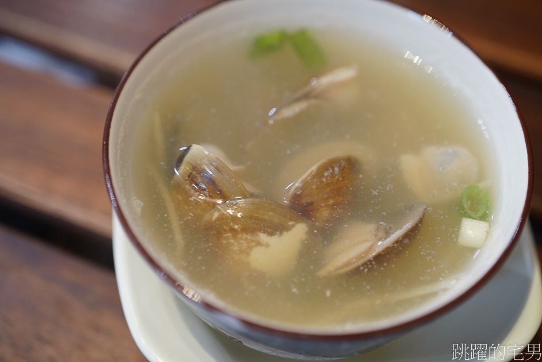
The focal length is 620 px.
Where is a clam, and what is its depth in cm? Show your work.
Position in the image: (257, 236)
Endpoints: (201, 224), (308, 241)
Apparent size = √((308 - 201)² + (241 - 224)²) = 108 px
Real size ≈ 2.9 cm
Depth = focal length · real size / apparent size = 620 · 2.9 / 108 = 16.6 cm
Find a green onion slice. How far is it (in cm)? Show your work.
Position in the image: (308, 49)
Endpoints: (294, 32), (321, 67)
Apparent size = √((321 - 294)² + (67 - 32)²) = 44 px
Real size ≈ 1.5 cm
Depth = focal length · real size / apparent size = 620 · 1.5 / 44 = 21.1 cm
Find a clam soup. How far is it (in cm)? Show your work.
Position in the image: (311, 178)
Endpoints: (133, 161), (492, 196)
Apparent size = √((492 - 133)² + (196 - 161)²) = 361 px
Real size ≈ 10.3 cm
Depth = focal length · real size / apparent size = 620 · 10.3 / 361 = 17.7 cm
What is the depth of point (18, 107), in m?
0.232
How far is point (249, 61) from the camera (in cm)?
20.7
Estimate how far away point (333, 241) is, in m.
0.169
